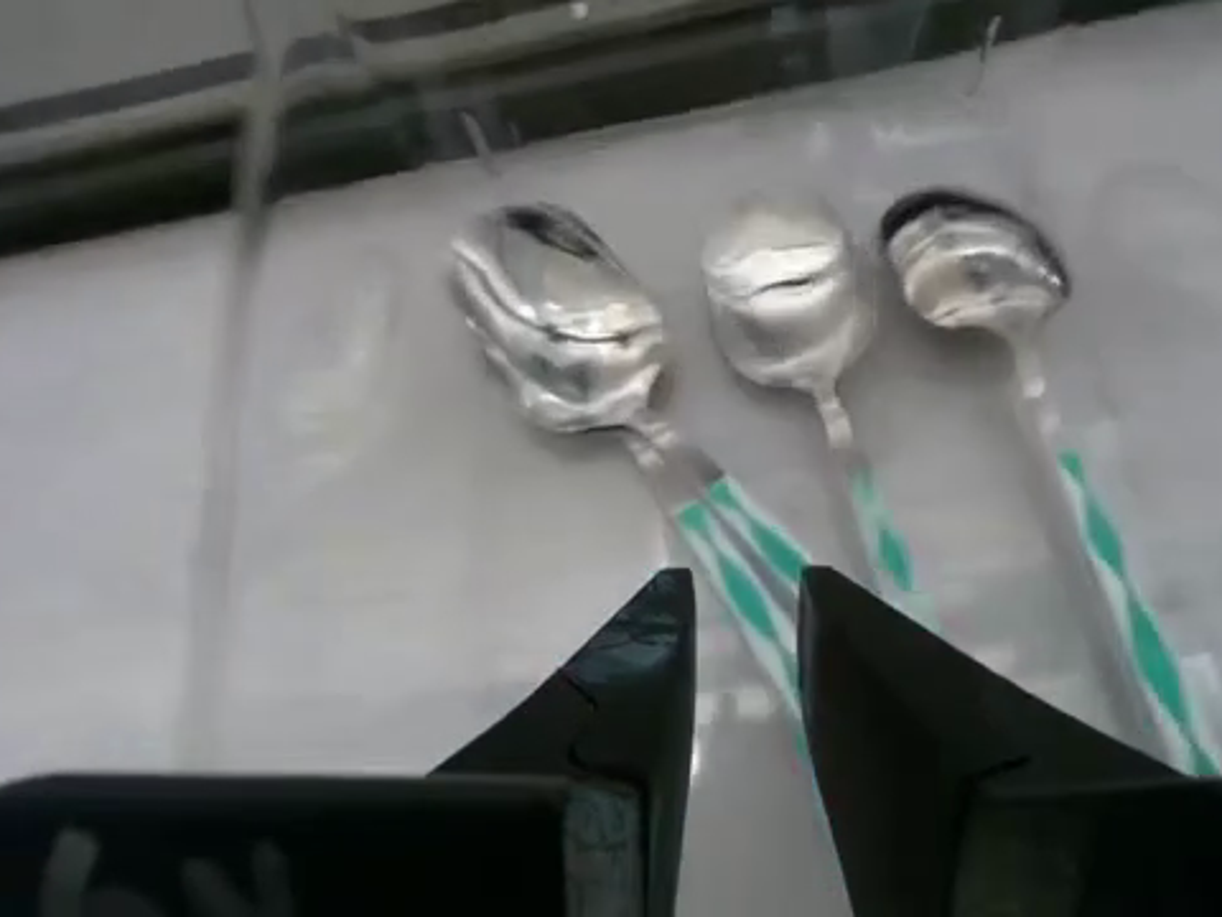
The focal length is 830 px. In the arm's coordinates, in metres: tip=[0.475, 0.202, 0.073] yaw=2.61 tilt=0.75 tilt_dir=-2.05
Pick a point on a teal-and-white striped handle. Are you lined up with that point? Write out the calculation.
Teal-and-white striped handle: at (1185, 729)
Where the gripper would land if lowered straight down: (724, 683)
Gap right in the picture: about 0.087 m
Gap up in the picture: about -0.012 m
Picture right, in the arm's axes = (cos(yaw), sin(yaw)) = (cos(2.61), sin(2.61)) = (-0.862, 0.507)
Picture up, in the arm's axes = (-sin(yaw), cos(yaw)) = (-0.507, -0.862)
Move = gap right * picture right + gap up * picture up = 0.087 * (-0.862, 0.507) + (-0.012) * (-0.507, -0.862) = (-0.069, 0.054) m
New position = tip + move = (0.475, 0.202) + (-0.069, 0.054) = (0.406, 0.256) m
Distance to move = sqrt((-0.069)^2 + 0.054^2) = 0.088 m
Lined up (within 0.02 m)? 0.088 >= 0.02, so no
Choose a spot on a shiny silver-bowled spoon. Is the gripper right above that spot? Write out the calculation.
Shiny silver-bowled spoon: at (561, 314)
Where the gripper would land if lowered straight down: (724, 683)
Gap right in the picture: about -0.035 m
Gap up in the picture: about 0.081 m
Picture right, in the arm's axes = (cos(yaw), sin(yaw)) = (cos(2.61), sin(2.61)) = (-0.862, 0.507)
Picture up, in the arm's axes = (-sin(yaw), cos(yaw)) = (-0.507, -0.862)
Move = gap right * picture right + gap up * picture up = -0.035 * (-0.862, 0.507) + 0.081 * (-0.507, -0.862) = (-0.011, -0.088) m
New position = tip + move = (0.475, 0.202) + (-0.011, -0.088) = (0.464, 0.114) m
Distance to move = sqrt((-0.011)^2 + (-0.088)^2) = 0.089 m
Lined up (within 0.02 m)? 0.089 >= 0.02, so no
